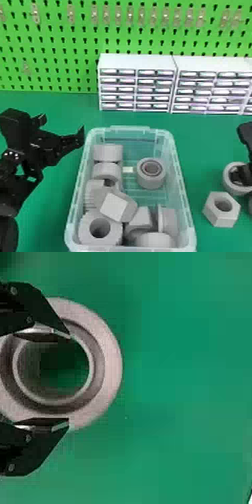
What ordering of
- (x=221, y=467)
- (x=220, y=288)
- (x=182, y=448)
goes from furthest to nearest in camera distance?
(x=221, y=467) > (x=182, y=448) > (x=220, y=288)

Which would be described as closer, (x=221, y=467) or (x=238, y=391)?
(x=238, y=391)

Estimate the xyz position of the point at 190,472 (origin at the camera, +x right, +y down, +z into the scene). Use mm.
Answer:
(107, 157, 364)

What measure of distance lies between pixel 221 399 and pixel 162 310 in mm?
176

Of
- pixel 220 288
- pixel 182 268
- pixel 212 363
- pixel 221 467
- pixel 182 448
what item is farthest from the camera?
pixel 221 467

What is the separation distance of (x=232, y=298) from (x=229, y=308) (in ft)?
0.044

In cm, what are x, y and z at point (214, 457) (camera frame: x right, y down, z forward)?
(15.5, 14.0, 37.7)

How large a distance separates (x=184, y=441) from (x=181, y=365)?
0.122m

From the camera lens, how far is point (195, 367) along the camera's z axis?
1.016 ft

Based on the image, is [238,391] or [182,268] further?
[238,391]

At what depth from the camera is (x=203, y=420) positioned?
0.342 m

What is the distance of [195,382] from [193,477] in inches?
6.77

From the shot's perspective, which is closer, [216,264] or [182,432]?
[216,264]

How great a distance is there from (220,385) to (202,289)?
147mm

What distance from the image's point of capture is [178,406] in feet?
1.046

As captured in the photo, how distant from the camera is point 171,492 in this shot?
359mm

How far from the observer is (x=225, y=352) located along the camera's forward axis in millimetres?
320

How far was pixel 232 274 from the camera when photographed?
0.940ft

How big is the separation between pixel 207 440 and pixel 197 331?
18.3 cm

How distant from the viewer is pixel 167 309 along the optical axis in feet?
0.900

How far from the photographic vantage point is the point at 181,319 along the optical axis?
283 mm

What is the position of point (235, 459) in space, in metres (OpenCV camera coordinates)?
(0.208, 0.156, 0.401)

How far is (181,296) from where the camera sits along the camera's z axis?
0.902ft
